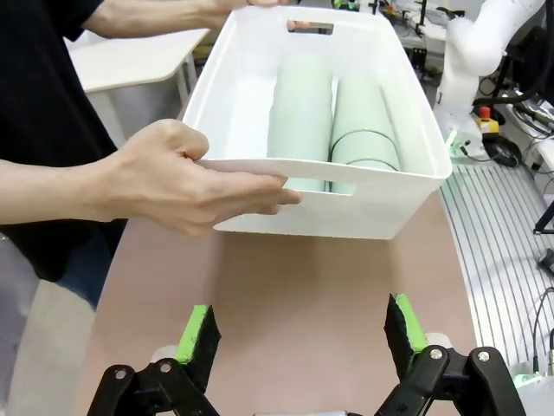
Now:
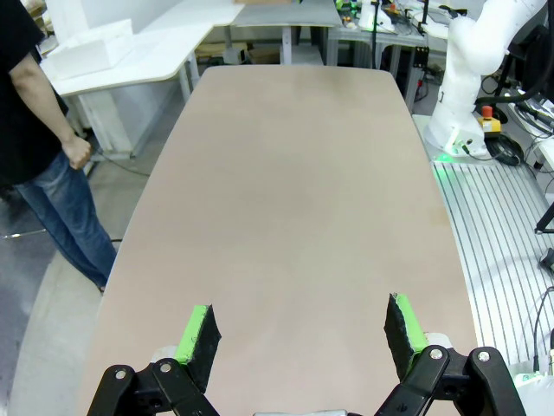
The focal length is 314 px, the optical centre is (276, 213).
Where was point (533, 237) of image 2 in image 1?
[532, 237]
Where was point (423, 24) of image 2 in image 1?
[421, 26]
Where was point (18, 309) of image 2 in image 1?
[16, 312]
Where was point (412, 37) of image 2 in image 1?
[409, 39]
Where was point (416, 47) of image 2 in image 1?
[414, 48]
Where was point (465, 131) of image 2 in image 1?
[463, 132]
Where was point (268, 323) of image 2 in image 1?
[268, 324]
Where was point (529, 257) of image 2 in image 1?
[527, 258]
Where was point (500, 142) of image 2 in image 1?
[498, 143]
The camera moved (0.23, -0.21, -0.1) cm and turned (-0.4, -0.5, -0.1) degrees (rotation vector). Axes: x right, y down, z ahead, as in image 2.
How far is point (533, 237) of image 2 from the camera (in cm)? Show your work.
Same point in image 1: (532, 237)
Lens distortion: too large to triangulate
Depth ~ 66.0 cm
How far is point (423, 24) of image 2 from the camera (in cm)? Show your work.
Same point in image 1: (421, 26)
Lens distortion: too large to triangulate
Depth ~ 171.9 cm
